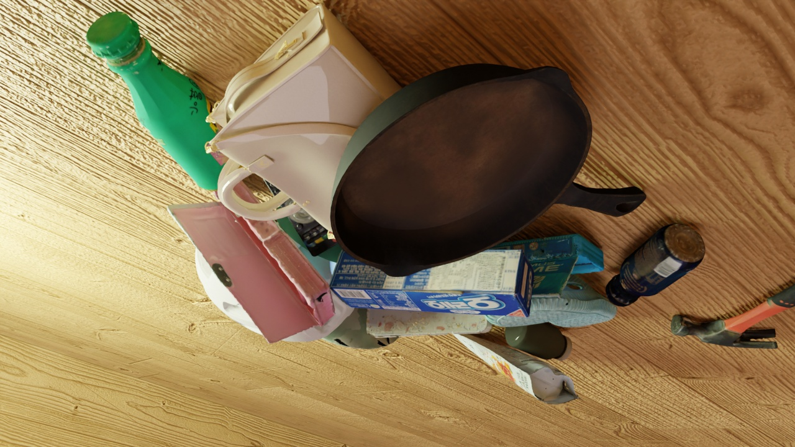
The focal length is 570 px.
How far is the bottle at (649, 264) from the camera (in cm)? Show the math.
Endpoints: (606, 296), (698, 233)
True span ≈ 13.5 cm
Apparent span = √((698 - 606)² + (296 - 233)²) = 112 px
Depth = focal length × true span / apparent span = 570 × 13.5 / 112 = 68.7 cm
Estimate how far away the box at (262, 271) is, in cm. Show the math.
Endpoints: (205, 203), (310, 329)
True span ≈ 19.7 cm
Apparent span = √((310 - 205)² + (329 - 203)²) = 164 px
Depth = focal length × true span / apparent span = 570 × 19.7 / 164 = 68.5 cm
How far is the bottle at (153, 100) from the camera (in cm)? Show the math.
Endpoints: (95, 20), (221, 169)
True span ≈ 19.8 cm
Apparent span = √((221 - 95)² + (169 - 20)²) = 195 px
Depth = focal length × true span / apparent span = 570 × 19.8 / 195 = 57.9 cm
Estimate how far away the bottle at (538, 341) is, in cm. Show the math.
Endpoints: (505, 339), (571, 342)
True span ≈ 11.1 cm
Apparent span = √((571 - 505)² + (342 - 339)²) = 66 px
Depth = focal length × true span / apparent span = 570 × 11.1 / 66 = 95.9 cm
